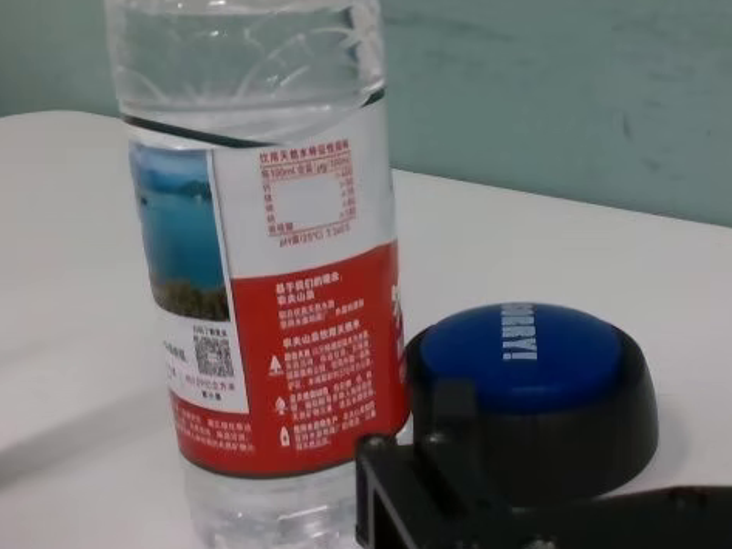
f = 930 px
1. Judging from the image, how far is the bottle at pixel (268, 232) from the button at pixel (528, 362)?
10.6 cm
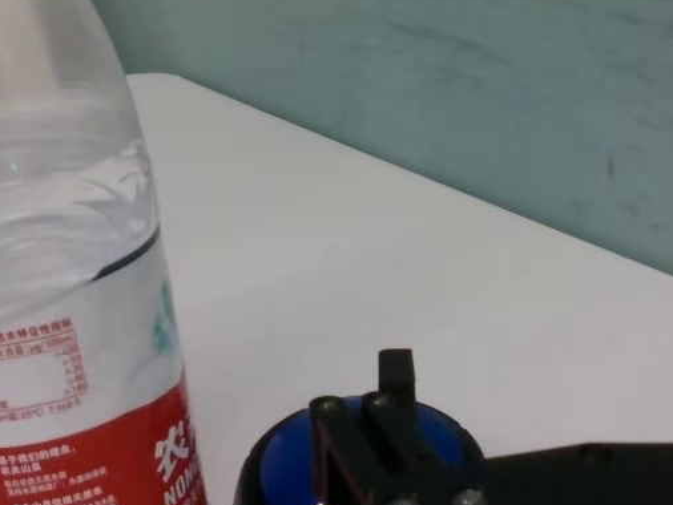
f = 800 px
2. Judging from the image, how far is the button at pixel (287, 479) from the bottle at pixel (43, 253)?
11.3 cm
